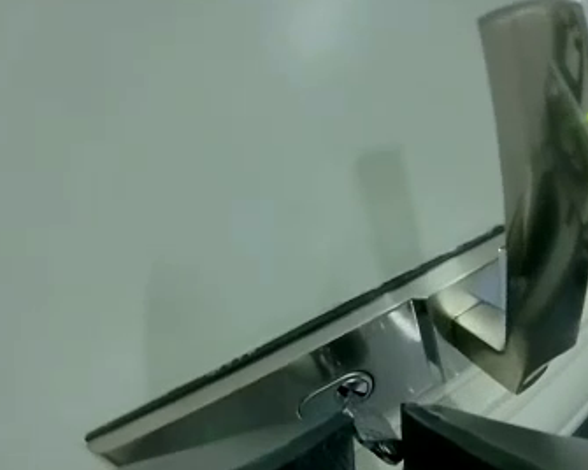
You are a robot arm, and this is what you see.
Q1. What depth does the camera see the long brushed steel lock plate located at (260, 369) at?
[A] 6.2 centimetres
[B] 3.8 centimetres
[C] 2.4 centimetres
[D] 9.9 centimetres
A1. D

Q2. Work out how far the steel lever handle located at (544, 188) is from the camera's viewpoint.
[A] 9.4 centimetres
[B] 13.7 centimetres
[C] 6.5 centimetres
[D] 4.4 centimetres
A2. D

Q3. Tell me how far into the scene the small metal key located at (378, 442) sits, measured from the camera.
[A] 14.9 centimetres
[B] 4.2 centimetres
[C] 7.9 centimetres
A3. C

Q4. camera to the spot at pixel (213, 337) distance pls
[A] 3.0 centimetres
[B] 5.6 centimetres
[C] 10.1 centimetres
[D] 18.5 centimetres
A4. C

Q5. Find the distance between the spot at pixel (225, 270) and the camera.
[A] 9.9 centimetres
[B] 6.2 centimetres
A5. A

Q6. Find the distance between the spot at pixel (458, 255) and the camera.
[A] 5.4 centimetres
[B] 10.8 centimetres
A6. B

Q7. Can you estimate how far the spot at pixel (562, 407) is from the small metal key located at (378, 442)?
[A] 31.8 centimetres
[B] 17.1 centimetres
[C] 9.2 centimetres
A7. B

